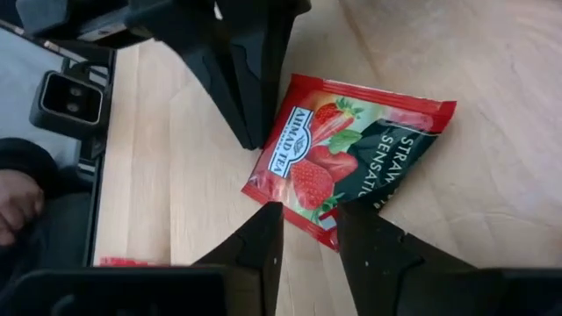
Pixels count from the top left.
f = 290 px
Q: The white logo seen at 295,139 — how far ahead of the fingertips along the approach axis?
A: ~3.3cm.
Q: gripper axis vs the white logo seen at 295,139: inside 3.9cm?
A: Yes.
